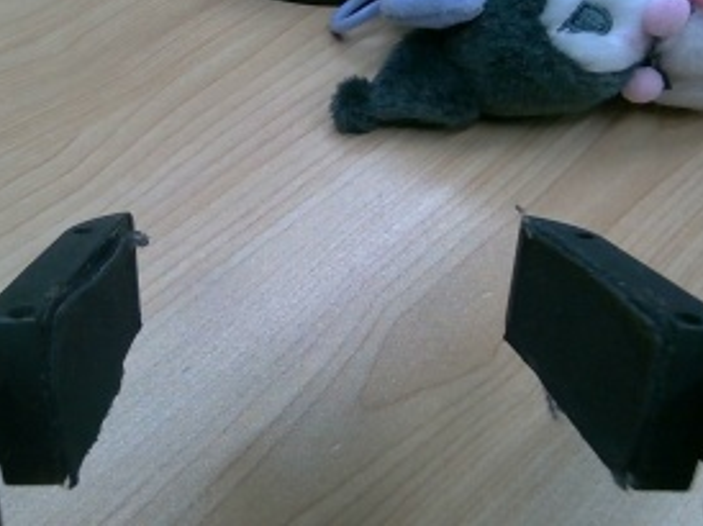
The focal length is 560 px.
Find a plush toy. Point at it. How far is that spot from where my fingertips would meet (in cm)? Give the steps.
Where the fingertips would meet: pixel (319, 255), depth ~ 11.4 cm
Plush toy: pixel (542, 8), depth ~ 14.6 cm
Forward = object depth - fingertip depth = 14.6 - 11.4 = 3.2 cm
Right of the fingertips ~ 6.1 cm
Down from the fingertips ~ -6.3 cm
Distance = sqrt(forward**2 + right**2 + down**2) = sqrt(3.2**2 + 6.1**2 + (-6.3)**2) = 9.3 cm
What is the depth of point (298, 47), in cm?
20.8
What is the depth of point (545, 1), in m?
0.145
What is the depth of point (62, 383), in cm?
7.1
